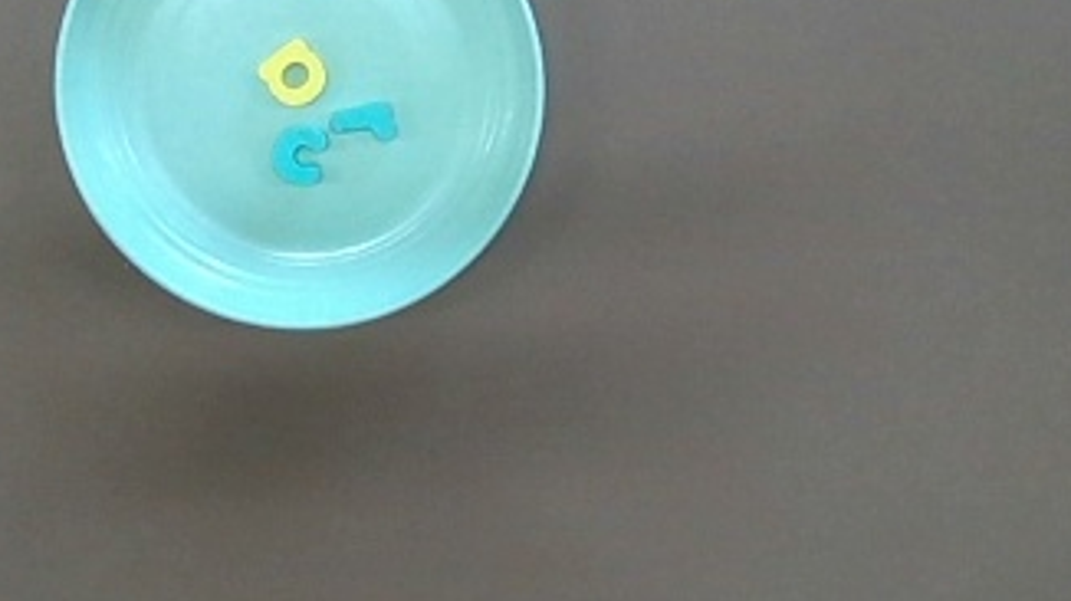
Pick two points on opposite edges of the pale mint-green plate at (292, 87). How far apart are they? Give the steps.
Actual size ≈ 19.6 cm
Edges: (57, 87), (543, 87)
Size in the image = 543 - 57 = 486 px
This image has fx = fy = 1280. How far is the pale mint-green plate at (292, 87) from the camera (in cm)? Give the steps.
Depth = focal length × actual size / size in the image = 1280 × 19.6 / 486 = 51.6 cm
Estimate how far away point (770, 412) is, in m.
0.57
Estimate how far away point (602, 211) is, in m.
0.55
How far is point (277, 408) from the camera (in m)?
0.56
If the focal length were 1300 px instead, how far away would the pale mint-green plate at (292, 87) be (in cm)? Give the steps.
Depth = focal length × actual size / size in the image = 1300 × 19.6 / 486 = 52.4 cm
